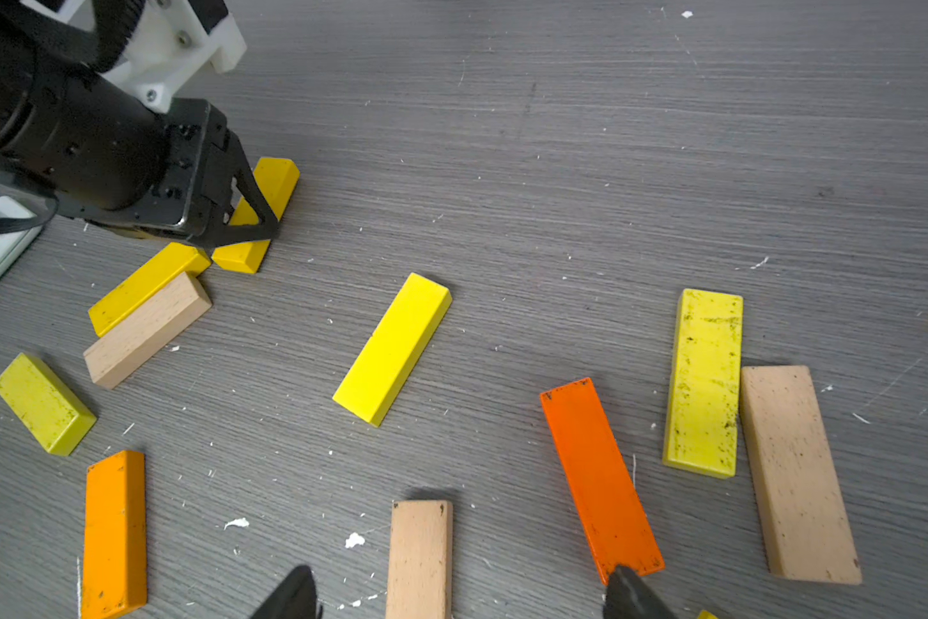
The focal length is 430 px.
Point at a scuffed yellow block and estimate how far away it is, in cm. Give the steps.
Pixel: (702, 418)
Edge pixels: (698, 472), (717, 293)
Apparent span = √((717 - 698)² + (472 - 293)²) = 180 px
True span ≈ 8.9 cm
Depth = focal length × true span / apparent span = 430 × 8.9 / 180 = 21.3 cm
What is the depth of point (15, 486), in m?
0.303
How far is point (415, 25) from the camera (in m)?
0.397
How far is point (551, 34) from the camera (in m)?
0.353
